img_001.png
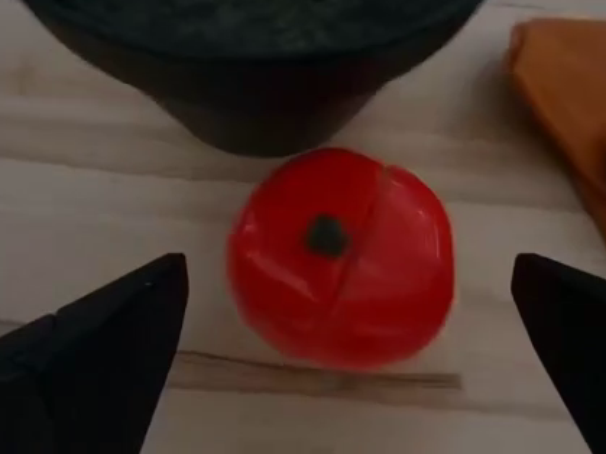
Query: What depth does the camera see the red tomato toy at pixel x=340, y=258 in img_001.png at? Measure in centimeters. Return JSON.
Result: {"value_cm": 10.7}
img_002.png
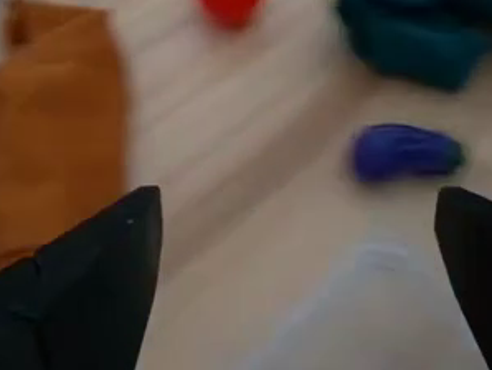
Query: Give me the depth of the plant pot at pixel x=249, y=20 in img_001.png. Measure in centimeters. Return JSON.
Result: {"value_cm": 8.8}
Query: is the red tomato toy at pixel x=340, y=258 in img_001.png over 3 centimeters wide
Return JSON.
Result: {"value": true}
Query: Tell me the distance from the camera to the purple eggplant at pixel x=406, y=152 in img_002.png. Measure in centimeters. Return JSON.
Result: {"value_cm": 32.0}
